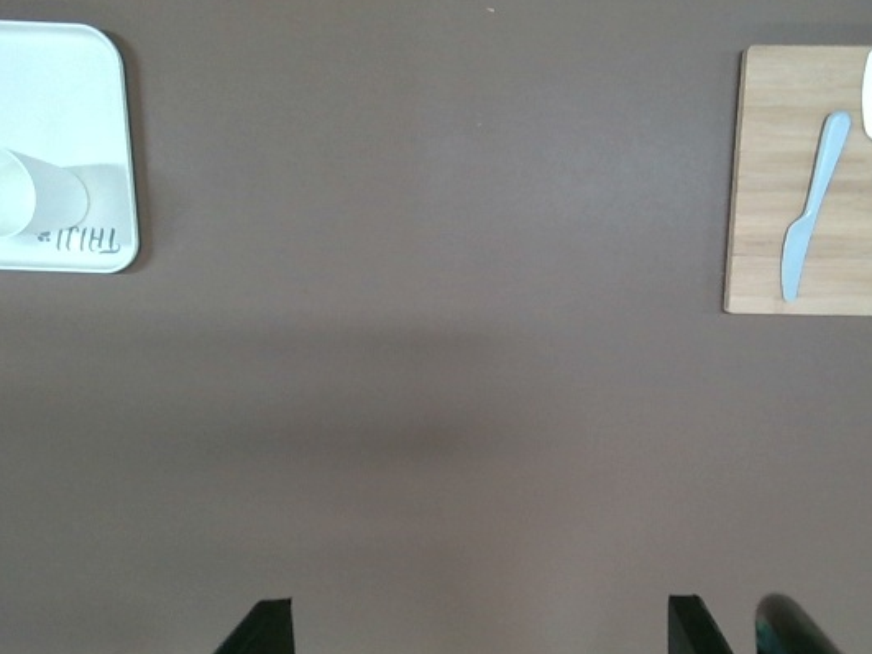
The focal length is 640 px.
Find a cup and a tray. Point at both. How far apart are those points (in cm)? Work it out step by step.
Cup: pixel (23, 194), depth ≈ 52.7 cm
Tray: pixel (68, 94), depth ≈ 58.4 cm
Offset across the image ≈ 10.9 cm
Depth offset = 58.4 − 52.7 = 5.7 cm
Straight-line distance = √(offset across the image² + depth offset²) = √(10.9² + 5.7²) = 12.3 cm
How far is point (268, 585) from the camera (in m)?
0.683
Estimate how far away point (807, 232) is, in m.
0.597
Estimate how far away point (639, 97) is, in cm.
58.5
